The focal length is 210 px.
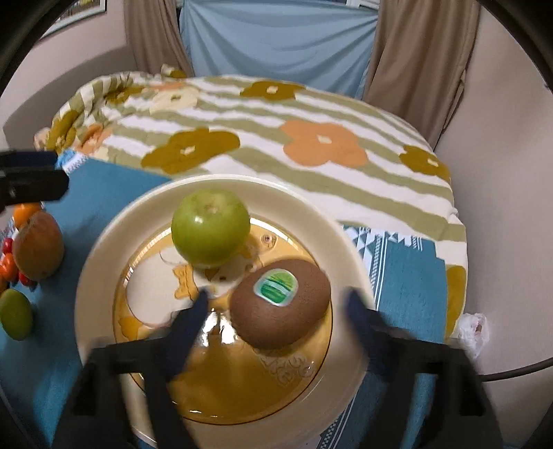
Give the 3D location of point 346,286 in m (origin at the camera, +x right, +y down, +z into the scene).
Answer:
(0.046, 0.033, 0.130)

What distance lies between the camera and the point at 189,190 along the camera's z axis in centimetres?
16.2

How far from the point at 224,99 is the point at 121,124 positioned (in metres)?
0.498

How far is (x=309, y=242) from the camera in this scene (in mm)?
159

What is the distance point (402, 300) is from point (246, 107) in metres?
0.816

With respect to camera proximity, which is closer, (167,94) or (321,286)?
(321,286)

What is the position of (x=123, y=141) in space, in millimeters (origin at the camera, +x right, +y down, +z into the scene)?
(-591, -368, 597)

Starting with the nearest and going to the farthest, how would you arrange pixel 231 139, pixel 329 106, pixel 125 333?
pixel 125 333 < pixel 231 139 < pixel 329 106

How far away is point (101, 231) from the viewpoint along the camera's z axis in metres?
0.166

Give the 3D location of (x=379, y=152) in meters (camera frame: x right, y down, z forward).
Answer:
(0.339, -0.275, 0.600)

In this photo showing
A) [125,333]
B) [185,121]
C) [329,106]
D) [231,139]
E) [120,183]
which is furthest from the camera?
[329,106]

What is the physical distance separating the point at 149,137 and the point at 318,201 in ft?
2.058

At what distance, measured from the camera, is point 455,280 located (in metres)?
0.332

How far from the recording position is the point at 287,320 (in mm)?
101

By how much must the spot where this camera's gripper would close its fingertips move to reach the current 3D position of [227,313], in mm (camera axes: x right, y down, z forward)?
(-34, 15, 5)

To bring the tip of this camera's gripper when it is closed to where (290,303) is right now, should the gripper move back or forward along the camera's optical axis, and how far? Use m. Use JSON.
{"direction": "back", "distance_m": 0.025}

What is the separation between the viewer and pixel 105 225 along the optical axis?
0.171m

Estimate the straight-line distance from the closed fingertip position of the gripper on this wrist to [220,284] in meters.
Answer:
0.044

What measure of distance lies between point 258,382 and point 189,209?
116mm

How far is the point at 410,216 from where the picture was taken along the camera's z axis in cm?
44.2

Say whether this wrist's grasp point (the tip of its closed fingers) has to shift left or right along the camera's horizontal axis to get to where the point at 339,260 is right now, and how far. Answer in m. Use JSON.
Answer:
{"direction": "right", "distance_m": 0.042}

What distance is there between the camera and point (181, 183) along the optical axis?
0.158 meters

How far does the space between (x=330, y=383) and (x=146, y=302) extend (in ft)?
0.447

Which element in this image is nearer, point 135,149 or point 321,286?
point 321,286

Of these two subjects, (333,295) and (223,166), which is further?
(223,166)

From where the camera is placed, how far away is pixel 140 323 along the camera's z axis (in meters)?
0.120

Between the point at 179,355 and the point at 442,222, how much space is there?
23.38 inches
